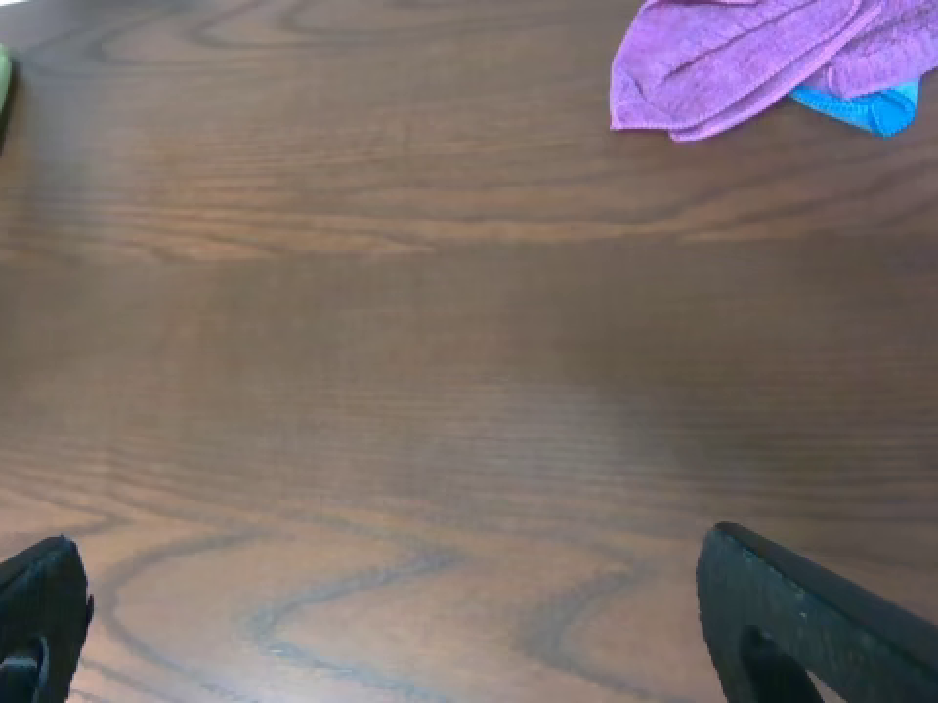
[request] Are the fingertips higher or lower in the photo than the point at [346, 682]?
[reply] higher
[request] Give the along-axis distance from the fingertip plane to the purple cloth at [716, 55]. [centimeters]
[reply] 32.5cm
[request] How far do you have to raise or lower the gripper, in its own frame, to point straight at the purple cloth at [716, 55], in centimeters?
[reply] up 7.5cm
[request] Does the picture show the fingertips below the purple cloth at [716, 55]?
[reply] yes
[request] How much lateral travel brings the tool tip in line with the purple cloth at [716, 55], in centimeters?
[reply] right 19.1cm
